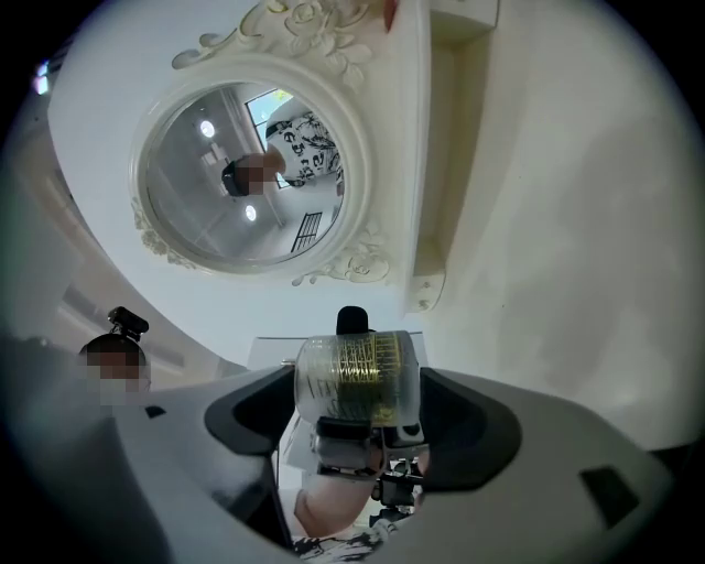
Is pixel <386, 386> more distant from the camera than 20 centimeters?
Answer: No
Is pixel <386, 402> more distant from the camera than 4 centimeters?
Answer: Yes
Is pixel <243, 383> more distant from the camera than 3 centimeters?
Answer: Yes
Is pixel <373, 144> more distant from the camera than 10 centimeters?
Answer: Yes
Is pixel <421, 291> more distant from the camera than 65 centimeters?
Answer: No
